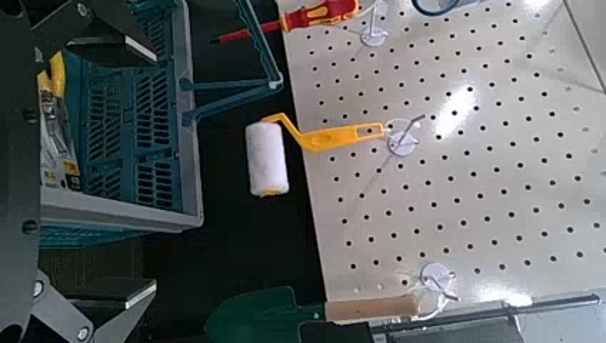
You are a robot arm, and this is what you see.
Prompt: How far is the surface at (x=189, y=185) from me, looking through this camera? Report lengths in metres. Number only.
Response: 0.337

Prompt: How much distance separates the camera from the surface at (x=482, y=247)? Report lengths in metres. Number only.
Response: 0.373

Prompt: Is the separation between the surface at (x=165, y=315) and the camera under 0.8 m? True or false?
Response: True.

Prompt: What's the distance between the surface at (x=142, y=139) and the surface at (x=575, y=32)? Report lengths in metres. Number only.
Response: 0.582

Prompt: How much larger is the depth of the surface at (x=199, y=129) than that of the surface at (x=142, y=139)? Report lengths in metres. Number only.
Response: 0.124

Prompt: Give me the range from the camera to the surface at (x=132, y=136). Report lengths in metres. Number only.
Response: 0.367

Prompt: How far away from the viewer does the surface at (x=575, y=32) sit? Report lengths in metres. Number only.
Response: 0.415

